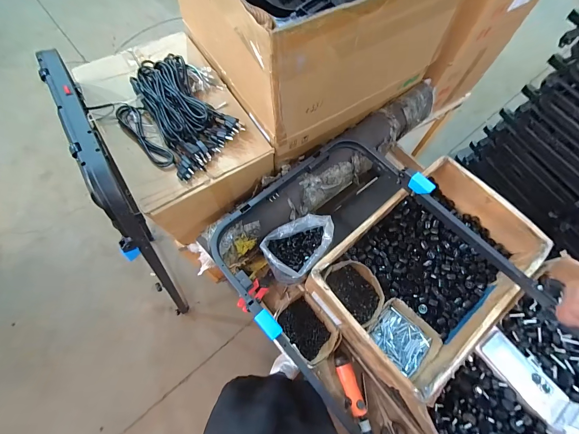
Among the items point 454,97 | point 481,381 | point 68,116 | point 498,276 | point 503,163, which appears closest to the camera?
point 68,116

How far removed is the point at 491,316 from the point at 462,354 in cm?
11.7

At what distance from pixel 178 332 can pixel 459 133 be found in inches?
89.62

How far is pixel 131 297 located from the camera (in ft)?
4.39

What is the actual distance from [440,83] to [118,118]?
0.96 meters

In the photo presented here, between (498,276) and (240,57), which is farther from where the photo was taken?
(498,276)

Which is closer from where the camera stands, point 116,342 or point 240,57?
point 240,57

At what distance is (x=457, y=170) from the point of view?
75.7 cm

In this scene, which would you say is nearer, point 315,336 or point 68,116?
point 68,116

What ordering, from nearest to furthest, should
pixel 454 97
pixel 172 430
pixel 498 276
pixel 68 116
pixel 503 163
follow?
pixel 68 116 < pixel 498 276 < pixel 454 97 < pixel 172 430 < pixel 503 163

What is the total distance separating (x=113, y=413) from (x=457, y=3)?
1.88 meters

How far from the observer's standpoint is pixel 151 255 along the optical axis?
736mm

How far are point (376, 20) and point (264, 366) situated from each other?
1.37 meters

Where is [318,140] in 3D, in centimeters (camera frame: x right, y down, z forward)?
(8.2, -21.4, 76.8)

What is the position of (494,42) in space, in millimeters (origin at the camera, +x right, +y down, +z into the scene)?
(661, -564, 889)

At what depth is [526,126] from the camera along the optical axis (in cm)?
121.5

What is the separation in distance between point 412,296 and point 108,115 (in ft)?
3.07

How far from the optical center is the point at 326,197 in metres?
0.76

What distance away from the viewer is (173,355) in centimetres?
130.7

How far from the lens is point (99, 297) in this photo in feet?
4.47

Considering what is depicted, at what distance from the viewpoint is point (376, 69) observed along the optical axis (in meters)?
0.68

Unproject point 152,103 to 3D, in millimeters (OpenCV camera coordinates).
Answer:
(-343, -286, 693)

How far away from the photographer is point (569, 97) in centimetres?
105.6
